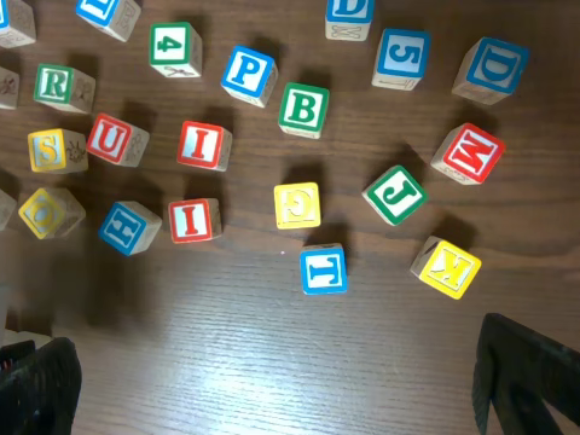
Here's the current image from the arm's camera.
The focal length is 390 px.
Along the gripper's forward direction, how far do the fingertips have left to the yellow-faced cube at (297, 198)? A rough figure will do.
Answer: 18 cm
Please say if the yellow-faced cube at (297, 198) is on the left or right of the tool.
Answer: Right
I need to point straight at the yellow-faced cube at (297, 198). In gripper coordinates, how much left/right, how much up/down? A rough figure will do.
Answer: 2 cm right; 3 cm down
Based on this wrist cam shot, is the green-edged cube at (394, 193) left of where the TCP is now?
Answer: No
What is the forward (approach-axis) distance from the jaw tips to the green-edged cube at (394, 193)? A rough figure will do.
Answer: 17 cm
